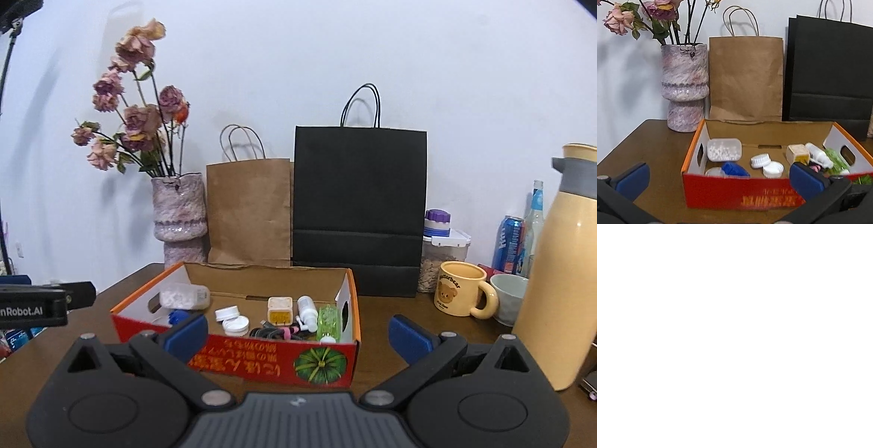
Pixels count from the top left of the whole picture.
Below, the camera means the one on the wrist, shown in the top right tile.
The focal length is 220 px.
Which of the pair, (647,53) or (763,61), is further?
(647,53)

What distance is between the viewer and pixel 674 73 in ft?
1.743

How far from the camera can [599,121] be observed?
2.408ft

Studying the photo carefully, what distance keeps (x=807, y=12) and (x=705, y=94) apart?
15.22 inches

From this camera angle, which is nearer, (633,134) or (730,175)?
(730,175)

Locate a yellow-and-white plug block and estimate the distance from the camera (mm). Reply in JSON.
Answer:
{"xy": [798, 153], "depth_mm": 440}

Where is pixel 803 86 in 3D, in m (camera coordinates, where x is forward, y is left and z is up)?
(0.542, -0.177, 0.066)

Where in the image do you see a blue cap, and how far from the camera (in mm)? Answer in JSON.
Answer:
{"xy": [735, 169], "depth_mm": 371}

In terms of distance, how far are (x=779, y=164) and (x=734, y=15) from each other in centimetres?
43.2

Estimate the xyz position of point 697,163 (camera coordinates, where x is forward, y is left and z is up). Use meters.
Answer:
(0.369, 0.065, -0.089)

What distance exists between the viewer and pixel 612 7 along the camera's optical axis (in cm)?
59.7

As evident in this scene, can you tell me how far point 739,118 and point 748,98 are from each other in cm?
6.1

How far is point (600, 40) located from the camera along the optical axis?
63.4 centimetres

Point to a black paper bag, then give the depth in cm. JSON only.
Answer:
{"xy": [833, 69], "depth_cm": 52.5}

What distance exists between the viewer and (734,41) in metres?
0.576

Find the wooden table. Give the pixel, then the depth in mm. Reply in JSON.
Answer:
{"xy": [651, 146], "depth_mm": 511}

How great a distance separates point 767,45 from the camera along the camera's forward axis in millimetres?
567

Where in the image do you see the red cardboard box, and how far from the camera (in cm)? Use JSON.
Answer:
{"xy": [739, 196], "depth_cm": 30.8}

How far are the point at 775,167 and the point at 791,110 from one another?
0.638 feet

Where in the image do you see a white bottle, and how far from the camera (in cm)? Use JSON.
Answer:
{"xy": [818, 154], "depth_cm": 43.9}

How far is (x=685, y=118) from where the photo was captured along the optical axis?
1.920 feet

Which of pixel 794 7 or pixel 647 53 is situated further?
pixel 647 53

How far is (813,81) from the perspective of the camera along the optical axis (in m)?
0.537
